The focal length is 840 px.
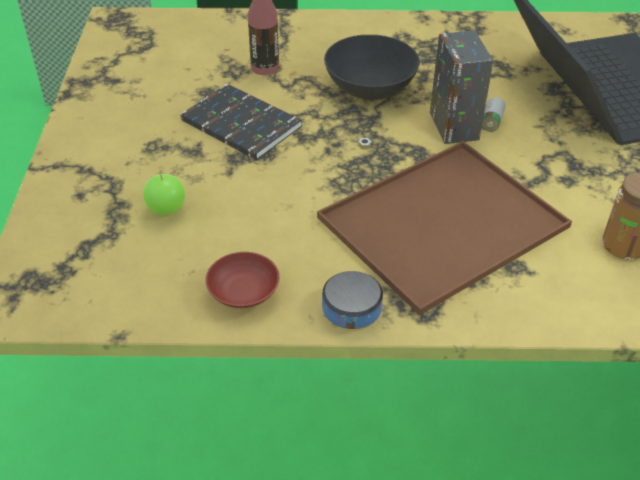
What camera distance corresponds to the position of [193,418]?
2057 mm

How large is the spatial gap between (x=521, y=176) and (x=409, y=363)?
0.893 metres

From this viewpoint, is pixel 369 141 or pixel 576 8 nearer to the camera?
pixel 369 141

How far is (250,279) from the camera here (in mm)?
1226

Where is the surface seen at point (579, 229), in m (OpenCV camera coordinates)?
(0.405, -0.016, 1.312)

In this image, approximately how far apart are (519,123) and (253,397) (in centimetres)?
99.6

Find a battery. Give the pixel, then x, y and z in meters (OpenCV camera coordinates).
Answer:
(493, 114), at (0.304, -0.220, 1.472)

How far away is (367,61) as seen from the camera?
1.618 metres

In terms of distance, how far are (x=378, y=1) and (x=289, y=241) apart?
2472 millimetres

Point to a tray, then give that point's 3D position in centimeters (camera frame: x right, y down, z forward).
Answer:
(442,225), at (19.1, -2.3, 131.2)

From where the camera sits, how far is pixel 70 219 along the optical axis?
1.321 m

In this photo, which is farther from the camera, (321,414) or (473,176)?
(321,414)

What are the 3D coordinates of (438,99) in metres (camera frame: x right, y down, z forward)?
(0.207, -0.245, 1.465)

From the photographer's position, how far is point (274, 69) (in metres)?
1.613

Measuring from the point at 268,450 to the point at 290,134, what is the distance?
2.824 feet

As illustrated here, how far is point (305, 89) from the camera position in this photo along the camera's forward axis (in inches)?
62.20

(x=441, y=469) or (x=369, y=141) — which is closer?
(x=369, y=141)

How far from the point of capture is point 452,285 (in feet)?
4.009

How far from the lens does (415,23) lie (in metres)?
1.754
